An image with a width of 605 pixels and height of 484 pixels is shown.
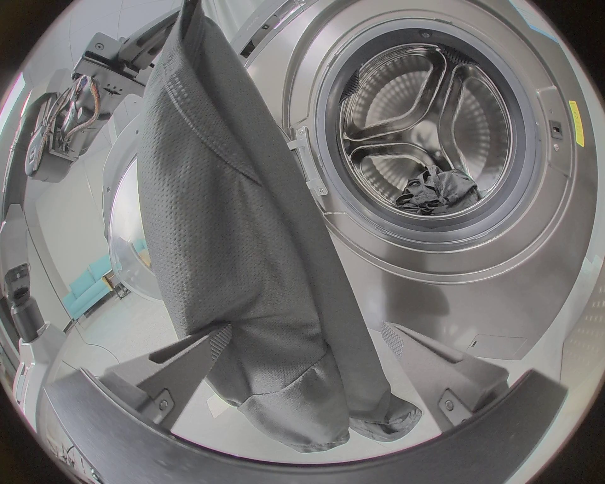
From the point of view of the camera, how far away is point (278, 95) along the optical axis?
24.3cm

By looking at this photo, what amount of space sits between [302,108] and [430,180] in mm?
278

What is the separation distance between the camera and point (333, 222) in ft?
1.096

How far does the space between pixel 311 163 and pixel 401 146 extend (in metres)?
0.311

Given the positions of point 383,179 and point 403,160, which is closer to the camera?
point 403,160

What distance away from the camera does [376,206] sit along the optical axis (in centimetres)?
29.4

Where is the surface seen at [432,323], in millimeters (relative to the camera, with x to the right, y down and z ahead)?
(276, 176, 273)

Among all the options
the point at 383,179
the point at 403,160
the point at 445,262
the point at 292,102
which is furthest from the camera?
the point at 383,179

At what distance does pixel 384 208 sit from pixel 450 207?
5.04 inches

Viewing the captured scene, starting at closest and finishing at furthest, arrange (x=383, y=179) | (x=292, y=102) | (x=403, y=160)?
(x=292, y=102), (x=403, y=160), (x=383, y=179)

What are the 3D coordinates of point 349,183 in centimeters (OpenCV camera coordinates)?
(8.5, -10.8, 28.8)

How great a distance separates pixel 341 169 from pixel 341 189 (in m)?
0.039

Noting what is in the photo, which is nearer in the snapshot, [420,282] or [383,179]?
[420,282]

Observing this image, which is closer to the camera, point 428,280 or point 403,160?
point 428,280

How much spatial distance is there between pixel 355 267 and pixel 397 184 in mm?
308

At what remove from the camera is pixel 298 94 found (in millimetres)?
226

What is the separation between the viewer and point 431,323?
0.274m

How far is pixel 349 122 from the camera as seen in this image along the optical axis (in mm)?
457

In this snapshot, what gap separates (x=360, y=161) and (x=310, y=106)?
33.6cm

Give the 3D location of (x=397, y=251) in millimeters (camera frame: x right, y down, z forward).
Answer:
(164, 18, 264)

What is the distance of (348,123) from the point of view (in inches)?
18.10

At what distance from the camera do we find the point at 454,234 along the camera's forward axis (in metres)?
0.190

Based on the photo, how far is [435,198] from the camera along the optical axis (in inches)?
9.93
